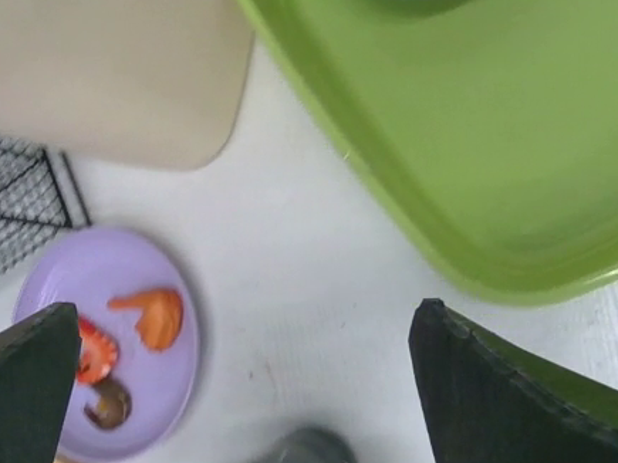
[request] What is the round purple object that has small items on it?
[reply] A plate
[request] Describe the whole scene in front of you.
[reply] I'm looking down at a white surface with a large green tray at the upper right and a round purple plate holding a few small food-like items at the lower left. A beige object with a rounded corner and some black wire mesh are at the upper left, and a dark grey object is partly visible at the bottom. Two dark gripper fingers reach in from the lower corners.
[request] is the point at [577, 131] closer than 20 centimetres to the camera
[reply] No.
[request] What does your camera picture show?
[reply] It shows a white surface with a green tray, a purple plate of small food-like items, a beige object and some black wire mesh, with my dark gripper fingers at the lower edges.
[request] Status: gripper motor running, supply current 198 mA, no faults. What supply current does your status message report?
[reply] 198 mA
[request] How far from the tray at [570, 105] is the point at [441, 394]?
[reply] Approximately 34.7 centimetres.
